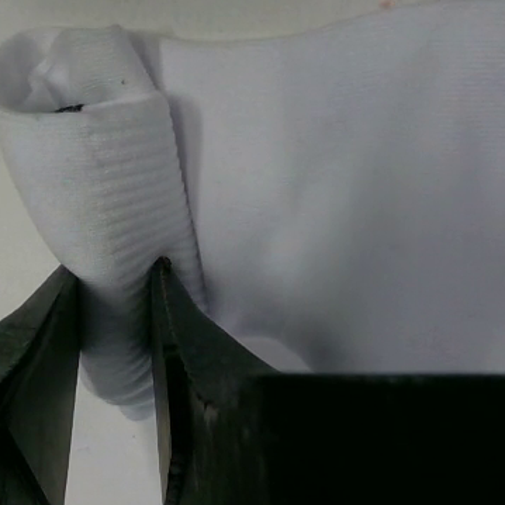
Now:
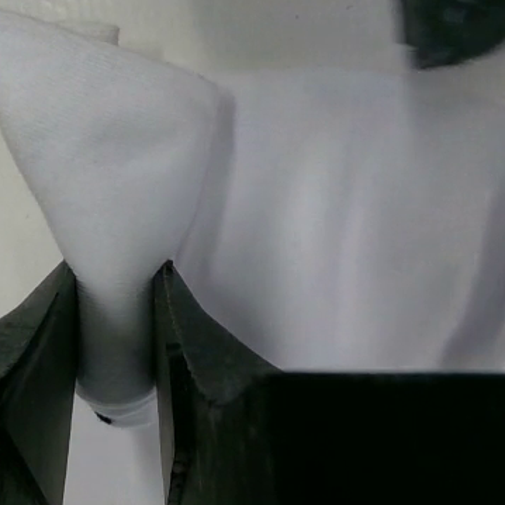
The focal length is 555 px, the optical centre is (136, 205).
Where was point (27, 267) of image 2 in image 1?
hidden
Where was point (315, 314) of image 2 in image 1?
hidden
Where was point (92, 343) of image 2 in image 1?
moved
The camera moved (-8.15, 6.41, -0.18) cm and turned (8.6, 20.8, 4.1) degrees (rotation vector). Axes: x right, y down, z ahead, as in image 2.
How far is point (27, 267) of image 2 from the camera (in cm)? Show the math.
In image 1: hidden, so can't triangulate
Depth by eye ≈ 17.6 cm
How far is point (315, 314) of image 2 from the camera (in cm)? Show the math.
In image 1: hidden, so can't triangulate
Depth by eye ≈ 16.0 cm
